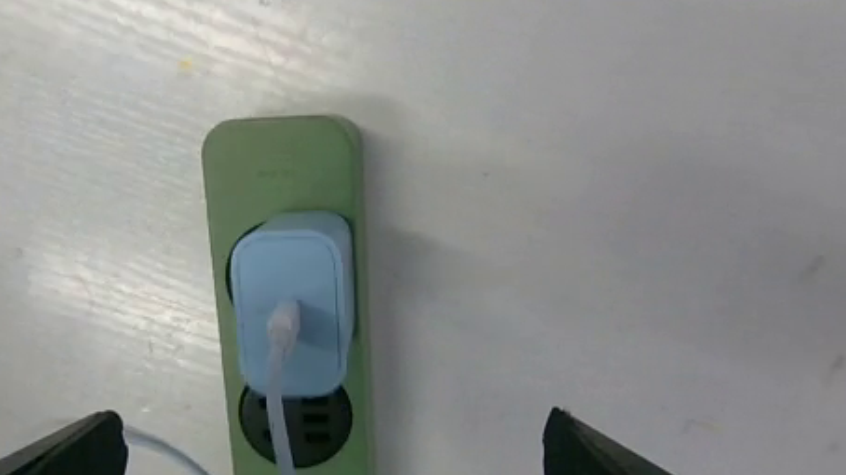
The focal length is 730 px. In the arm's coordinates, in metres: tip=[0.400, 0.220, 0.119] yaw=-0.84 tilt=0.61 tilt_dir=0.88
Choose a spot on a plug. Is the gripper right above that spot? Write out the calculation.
Plug: at (291, 308)
Where the gripper would land: (366, 334)
Offset right in the picture: about -0.013 m
Offset up in the picture: about 0.018 m
Picture right, in the arm's axes = (cos(yaw), sin(yaw)) = (cos(-0.84), sin(-0.84)) = (0.667, -0.745)
Picture up, in the arm's axes = (-sin(yaw), cos(yaw)) = (0.745, 0.667)
Move = offset right * picture right + offset up * picture up = -0.013 * (0.667, -0.745) + 0.018 * (0.745, 0.667) = (0.005, 0.022) m
New position = tip + move = (0.400, 0.220) + (0.005, 0.022) = (0.405, 0.242) m
Distance to move = sqrt(0.005^2 + 0.022^2) = 0.023 m
Lined up (within 0.02 m)? 0.023 >= 0.02, so no
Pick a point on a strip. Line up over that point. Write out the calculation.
Strip: at (295, 159)
Where the gripper would land: (366, 334)
Offset right in the picture: about -0.021 m
Offset up in the picture: about 0.052 m
Picture right, in the arm's axes = (cos(yaw), sin(yaw)) = (cos(-0.84), sin(-0.84)) = (0.667, -0.745)
Picture up, in the arm's axes = (-sin(yaw), cos(yaw)) = (0.745, 0.667)
Move = offset right * picture right + offset up * picture up = -0.021 * (0.667, -0.745) + 0.052 * (0.745, 0.667) = (0.025, 0.050) m
New position = tip + move = (0.400, 0.220) + (0.025, 0.050) = (0.425, 0.270) m
Distance to move = sqrt(0.025^2 + 0.050^2) = 0.056 m
Lined up already (within 0.02 m)? 0.056 >= 0.02, so no
